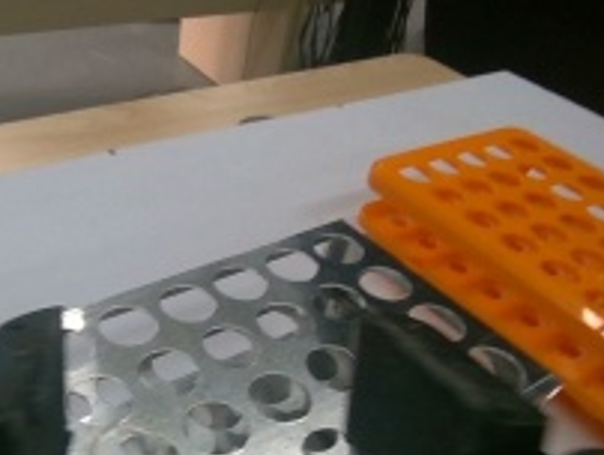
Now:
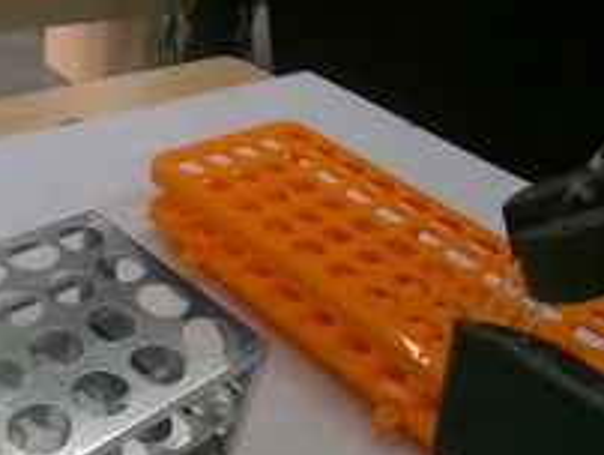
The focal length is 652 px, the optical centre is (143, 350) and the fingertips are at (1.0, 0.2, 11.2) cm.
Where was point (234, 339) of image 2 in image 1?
[523, 373]
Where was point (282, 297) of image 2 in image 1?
[517, 322]
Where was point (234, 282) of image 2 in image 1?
[460, 301]
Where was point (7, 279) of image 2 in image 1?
[270, 289]
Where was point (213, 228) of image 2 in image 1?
[433, 241]
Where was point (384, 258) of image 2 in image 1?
out of view
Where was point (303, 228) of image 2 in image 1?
[547, 249]
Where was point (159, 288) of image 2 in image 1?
[434, 309]
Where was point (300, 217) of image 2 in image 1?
[542, 235]
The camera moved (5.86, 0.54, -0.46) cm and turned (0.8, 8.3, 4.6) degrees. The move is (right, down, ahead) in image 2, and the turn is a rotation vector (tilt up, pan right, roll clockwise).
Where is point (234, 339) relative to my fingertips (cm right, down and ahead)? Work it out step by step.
Match in image 1: (523, 373)
Lens distortion: small
With the camera's turn undone = (523, 373) rotated by (-0.8, -8.3, -4.6) degrees = (407, 355)
Shift in x = 407 - 234 = 173 px
Pixels from centre = 407 - 143 = 264 px
Depth = (focal length · move right - pixels from centre · move ahead) / shift = (652 · 5.86 - 264 · (-0.46)) / 173 = (3820.72 - (-121.44)) / 173 = 3942.16 / 173 = 22.8 cm
Right of the camera = (x - centre x) · depth / focal length = (234 - 143) · 22.8 / 652 = 3.2 cm
Down from the camera = (y - centre y) · depth / focal length = (339 - 350) · 22.8 / 652 = -0.4 cm
Offset = (right, down, depth) - fingertips = (3.2, -0.4, 22.8) - (1.0, 0.2, 11.2) = (2.2, -0.6, 11.6) cm
If I closed now, would that point be between the fingertips? no
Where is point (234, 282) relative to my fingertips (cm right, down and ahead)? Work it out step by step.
Match in image 1: (460, 301)
Lens distortion: small
With the camera's turn undone = (460, 301) rotated by (-0.8, -8.3, -4.6) degrees = (346, 292)
Shift in x = 346 - 234 = 112 px
Pixels from centre = 346 - 143 = 203 px
Depth = (focal length · move right - pixels from centre · move ahead) / shift = (652 · 5.86 - 203 · (-0.46)) / 112 = (3820.72 - (-93.38)) / 112 = 3914.1 / 112 = 34.9 cm
Right of the camera = (x - centre x) · depth / focal length = (234 - 143) · 34.9 / 652 = 4.9 cm
Down from the camera = (y - centre y) · depth / focal length = (282 - 350) · 34.9 / 652 = -3.6 cm
Offset = (right, down, depth) - fingertips = (4.9, -3.6, 34.9) - (1.0, 0.2, 11.2) = (3.9, -3.8, 23.7) cm
If I closed now, would that point be between the fingertips? no
